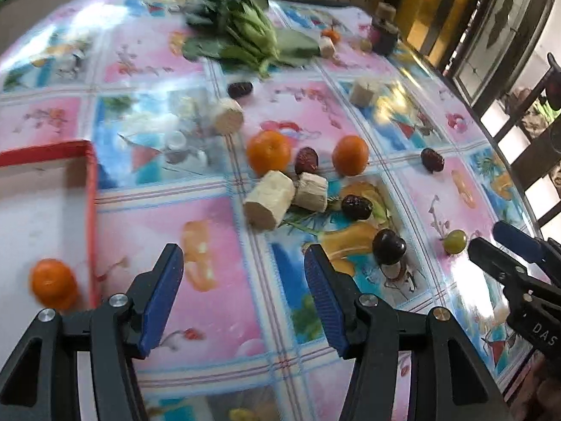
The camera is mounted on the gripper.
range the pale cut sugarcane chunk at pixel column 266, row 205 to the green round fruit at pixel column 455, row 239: 18 cm.
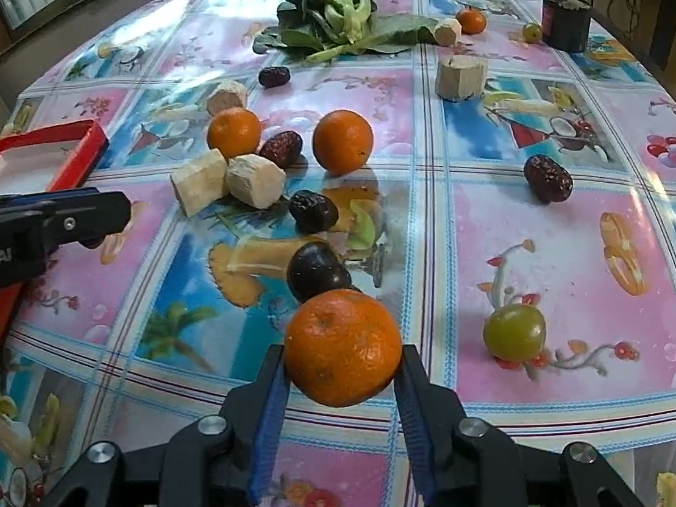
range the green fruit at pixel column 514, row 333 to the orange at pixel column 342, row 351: 7 cm.
